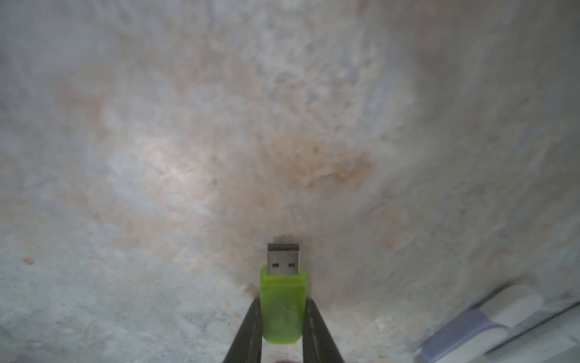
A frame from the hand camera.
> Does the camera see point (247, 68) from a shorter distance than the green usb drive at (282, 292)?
Yes
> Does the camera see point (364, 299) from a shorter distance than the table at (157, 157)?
No
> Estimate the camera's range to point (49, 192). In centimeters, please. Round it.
7
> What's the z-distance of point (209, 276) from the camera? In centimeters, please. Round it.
9
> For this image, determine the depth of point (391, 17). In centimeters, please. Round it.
5
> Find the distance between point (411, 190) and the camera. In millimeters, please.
72
